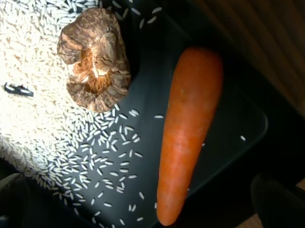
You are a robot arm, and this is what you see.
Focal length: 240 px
Operator check: the orange carrot at column 186, row 130 left or right of TCP?
right
How much approach distance remains between the fingertips and the orange carrot at column 186, row 130? In meters, please.
~0.051 m
